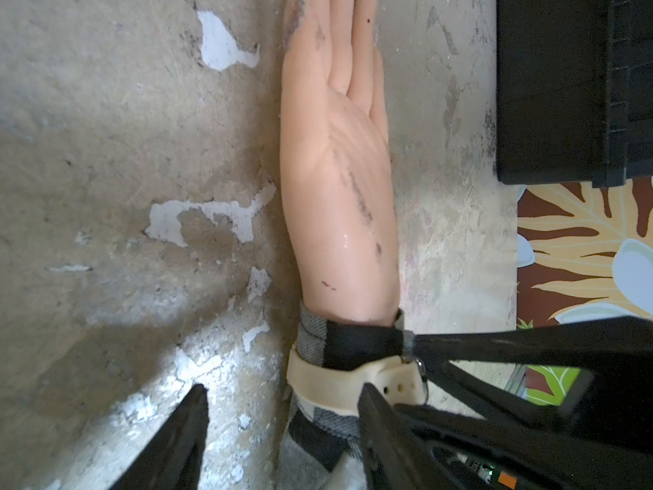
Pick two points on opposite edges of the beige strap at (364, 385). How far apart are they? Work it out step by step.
Physical span ≈ 5.7 cm
Edges: (287, 377), (425, 392)
Apparent span = √((425 - 287)² + (392 - 377)²) = 139 px
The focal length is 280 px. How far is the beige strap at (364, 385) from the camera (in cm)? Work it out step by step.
Distance from the camera = focal length · physical span / apparent span = 280 · 5.7 / 139 = 11.5 cm
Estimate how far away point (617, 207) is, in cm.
44.7
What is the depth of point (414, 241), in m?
0.24
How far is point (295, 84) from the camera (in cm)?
11.3
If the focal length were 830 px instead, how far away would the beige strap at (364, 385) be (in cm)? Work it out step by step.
Distance from the camera = focal length · physical span / apparent span = 830 · 5.7 / 139 = 34.0 cm
